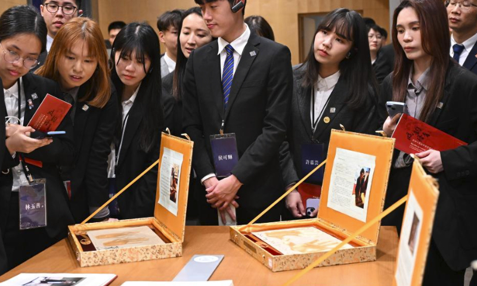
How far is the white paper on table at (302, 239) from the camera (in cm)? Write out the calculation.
Edge pixels: (251, 232), (341, 241)
Real size ~ 28.9 cm
Size in the image = sqrt((341 - 251)**2 + (241 - 232)**2) = 90 px
Focal length ~ 520 px
Depth = focal length * real size / size in the image = 520 * 28.9 / 90 = 167.0 cm
